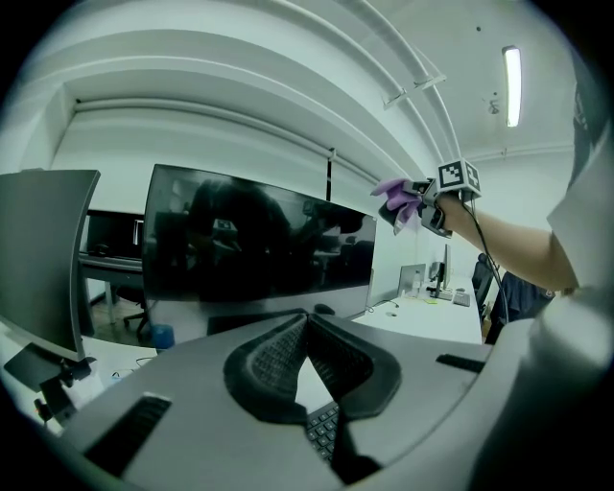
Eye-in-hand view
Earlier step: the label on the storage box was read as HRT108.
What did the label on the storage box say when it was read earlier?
The label on the storage box said HRT108.

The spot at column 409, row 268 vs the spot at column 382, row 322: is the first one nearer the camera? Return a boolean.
false

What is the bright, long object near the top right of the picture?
It is a lit fluorescent light on the ceiling.

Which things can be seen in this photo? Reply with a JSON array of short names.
["monitors", "desk", "ceiling light", "pipes", "person's arm", "cube with black-and-white markers", "purple object", "black gripper fingers"]

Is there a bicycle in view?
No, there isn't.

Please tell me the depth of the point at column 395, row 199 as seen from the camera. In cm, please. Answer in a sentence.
The camera is 37.3 cm from the point at column 395, row 199.

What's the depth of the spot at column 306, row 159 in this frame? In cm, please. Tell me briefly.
Roughly 87.3 cm.

